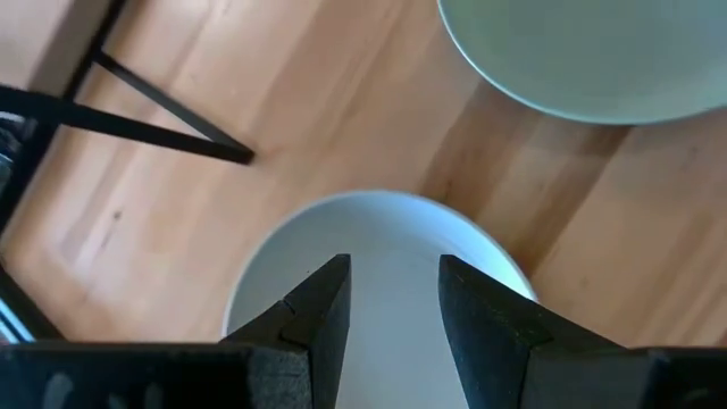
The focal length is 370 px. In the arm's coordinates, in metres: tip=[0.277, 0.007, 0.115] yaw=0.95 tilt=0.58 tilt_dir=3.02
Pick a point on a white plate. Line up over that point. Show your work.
White plate: pixel (394, 228)
Going straight down, the gripper lands at: (443, 267)
Offset right in the picture ≈ -0.029 m
Offset up in the picture ≈ 0.023 m
Picture right, in the arm's axes = (cos(yaw), sin(yaw)) = (cos(0.95), sin(0.95)) = (0.582, 0.813)
Picture up, in the arm's axes = (-sin(yaw), cos(yaw)) = (-0.813, 0.582)
Move = offset right · picture right + offset up · picture up = -0.029 · (0.582, 0.813) + 0.023 · (-0.813, 0.582) = (-0.036, -0.010) m
Target = tip + move = (0.277, 0.007) + (-0.036, -0.010) = (0.241, -0.003) m
Length of the move = √((-0.036)² + (-0.010)²) = 0.037 m
Lined up before moving (within 0.02 m)? 0.037 ≥ 0.02, so no
